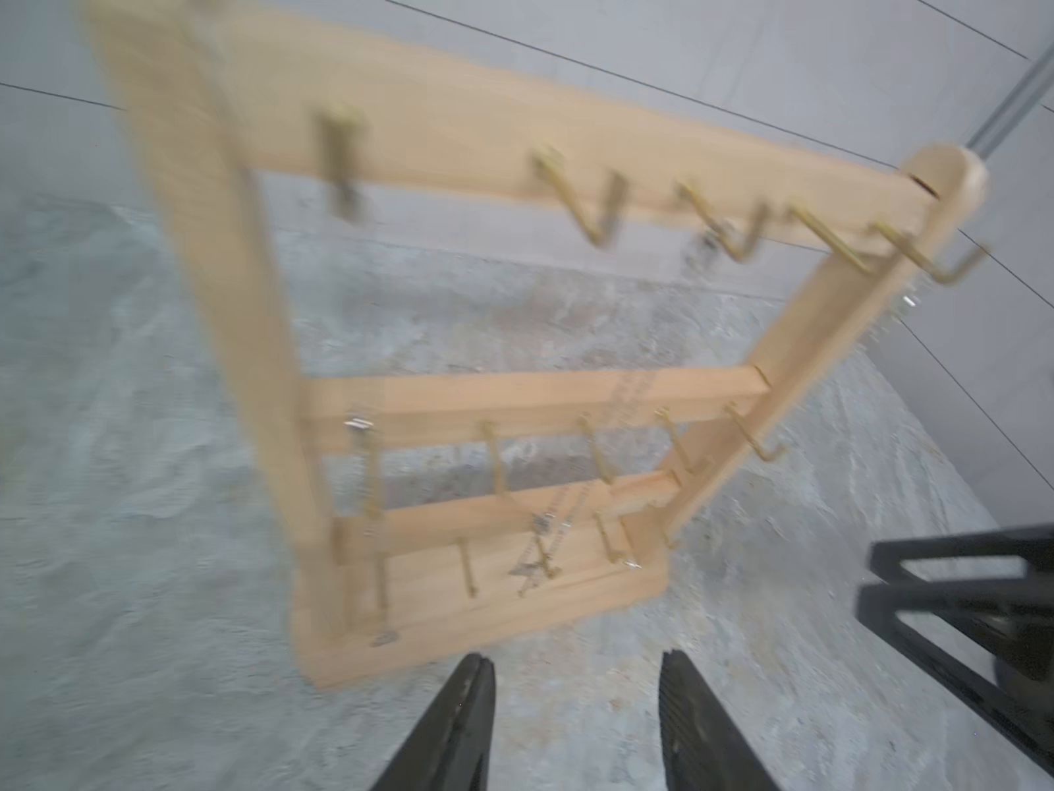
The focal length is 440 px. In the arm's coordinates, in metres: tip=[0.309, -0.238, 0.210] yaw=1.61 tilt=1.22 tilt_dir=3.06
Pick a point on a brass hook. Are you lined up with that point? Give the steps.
Brass hook: at (549, 163)
Where the gripper would land if lowered straight down: (465, 769)
Error right in the image ≈ -0.025 m (as if seen from straight overhead; perspective puts the point's pixel right of the landing spot)
Error up in the image ≈ 0.078 m
Image right, in the arm's axes = (cos(yaw), sin(yaw)) = (cos(1.61), sin(1.61)) = (-0.039, 0.999)
Image up, in the arm's axes = (-sin(yaw), cos(yaw)) = (-0.999, -0.039)
Move = error right × image right + error up × image up = -0.025 × (-0.039, 0.999) + 0.078 × (-0.999, -0.039) = (-0.077, -0.028) m
New position = tip + move = (0.309, -0.238) + (-0.077, -0.028) = (0.232, -0.266) m
Length of the move = √((-0.077)² + (-0.028)²) = 0.082 m
Lined up (within 0.02 m)? 0.082 ≥ 0.02, so no
